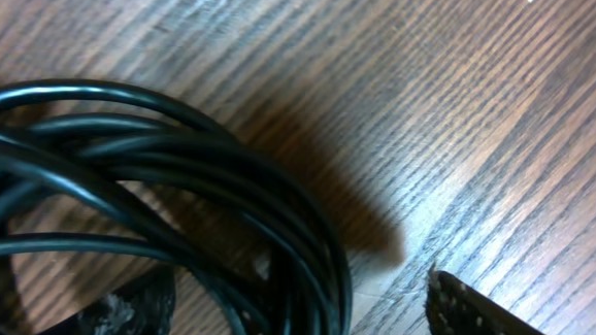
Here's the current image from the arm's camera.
[request] Can you see whether the spot at pixel (84, 57) or the spot at pixel (188, 320) is farther from the camera?
a) the spot at pixel (188, 320)
b) the spot at pixel (84, 57)
[reply] a
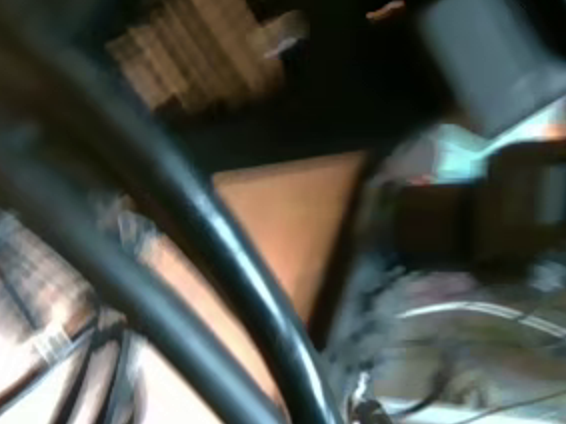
[request] Can you see whether the spot at pixel (89, 137) or the spot at pixel (253, 225) is farther from the camera?
a) the spot at pixel (89, 137)
b) the spot at pixel (253, 225)
[reply] b
